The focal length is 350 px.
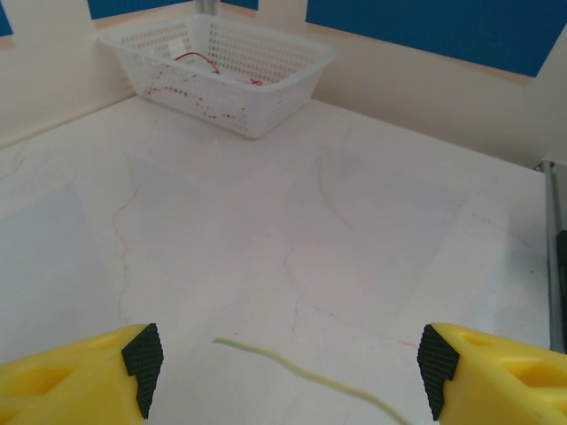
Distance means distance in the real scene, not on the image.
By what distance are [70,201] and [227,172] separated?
198 millimetres

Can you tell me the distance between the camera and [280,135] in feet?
1.919

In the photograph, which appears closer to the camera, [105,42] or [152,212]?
[152,212]

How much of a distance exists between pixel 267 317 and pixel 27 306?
216mm

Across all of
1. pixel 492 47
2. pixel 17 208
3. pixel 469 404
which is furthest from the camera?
pixel 492 47

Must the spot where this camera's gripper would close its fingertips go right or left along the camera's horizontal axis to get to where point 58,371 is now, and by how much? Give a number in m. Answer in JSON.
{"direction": "left", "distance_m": 0.049}

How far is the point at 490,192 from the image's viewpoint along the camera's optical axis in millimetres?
514

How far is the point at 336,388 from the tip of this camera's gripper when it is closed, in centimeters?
22.1

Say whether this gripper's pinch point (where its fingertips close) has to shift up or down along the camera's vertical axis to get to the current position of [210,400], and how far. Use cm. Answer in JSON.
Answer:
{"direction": "down", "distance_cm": 11.1}

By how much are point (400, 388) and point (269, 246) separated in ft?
0.618

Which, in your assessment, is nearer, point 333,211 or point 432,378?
point 432,378

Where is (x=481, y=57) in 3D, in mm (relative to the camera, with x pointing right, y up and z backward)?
(327, 257, -571)

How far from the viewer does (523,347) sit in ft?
0.243

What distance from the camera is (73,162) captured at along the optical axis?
0.477 meters

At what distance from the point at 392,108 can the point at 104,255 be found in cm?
57.4

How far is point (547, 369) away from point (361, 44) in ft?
2.246

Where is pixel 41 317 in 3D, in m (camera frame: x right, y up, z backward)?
(-0.214, -0.093, -0.304)

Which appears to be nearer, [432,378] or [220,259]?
[432,378]

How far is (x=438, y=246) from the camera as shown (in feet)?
1.371

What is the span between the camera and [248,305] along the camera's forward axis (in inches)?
13.15

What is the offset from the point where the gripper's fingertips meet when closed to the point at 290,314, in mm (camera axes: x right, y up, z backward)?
(4, -62, -236)

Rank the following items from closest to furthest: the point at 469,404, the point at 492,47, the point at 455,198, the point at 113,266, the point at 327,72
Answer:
the point at 469,404
the point at 113,266
the point at 455,198
the point at 492,47
the point at 327,72

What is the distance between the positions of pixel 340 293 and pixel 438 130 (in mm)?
461

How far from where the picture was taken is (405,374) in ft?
0.969

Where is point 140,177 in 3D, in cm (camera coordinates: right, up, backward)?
(-19.2, 4.6, -46.5)

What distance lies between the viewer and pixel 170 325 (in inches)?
12.22

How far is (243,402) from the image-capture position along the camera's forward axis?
0.268 m
